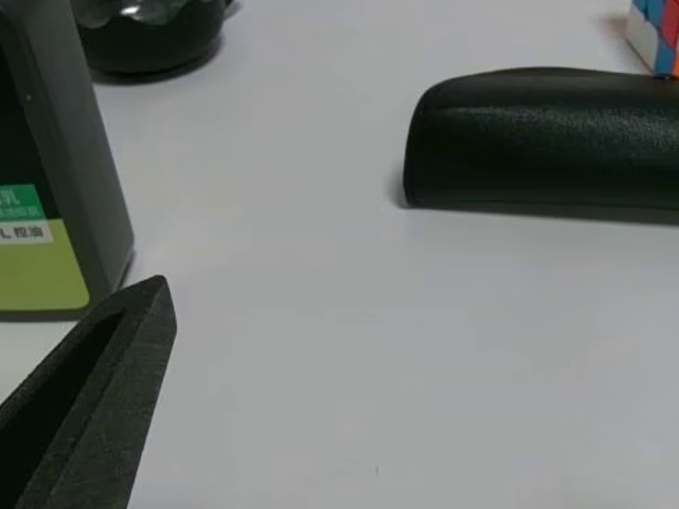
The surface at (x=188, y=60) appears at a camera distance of 16.1 inches.
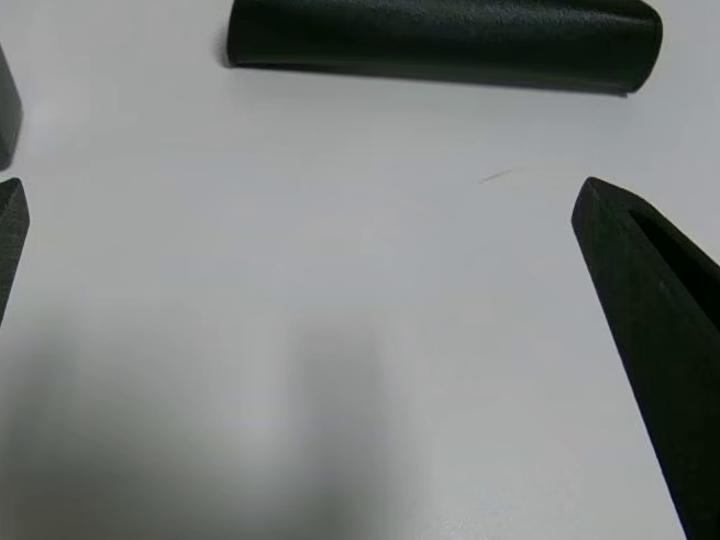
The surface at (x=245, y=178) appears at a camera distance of 11.5 inches.
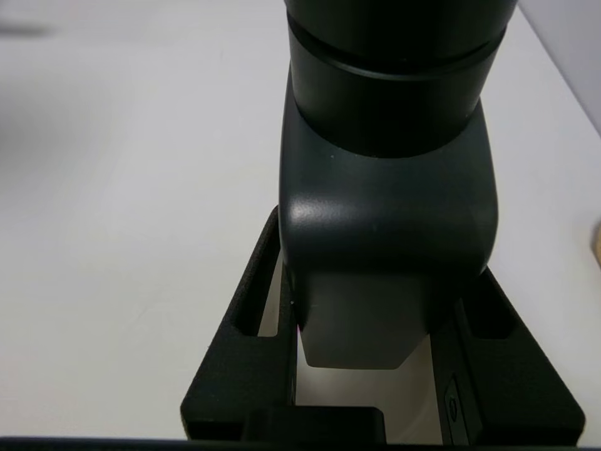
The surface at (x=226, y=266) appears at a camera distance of 10.8 inches.
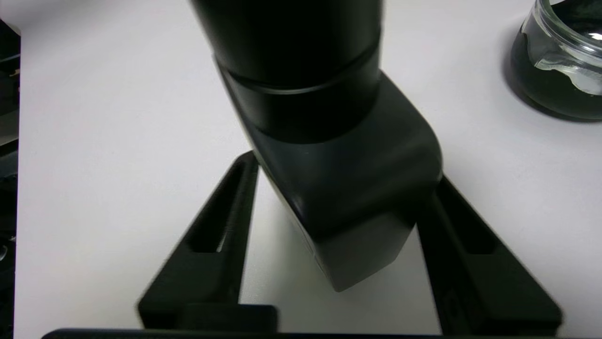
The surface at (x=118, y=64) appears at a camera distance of 10.1 inches.
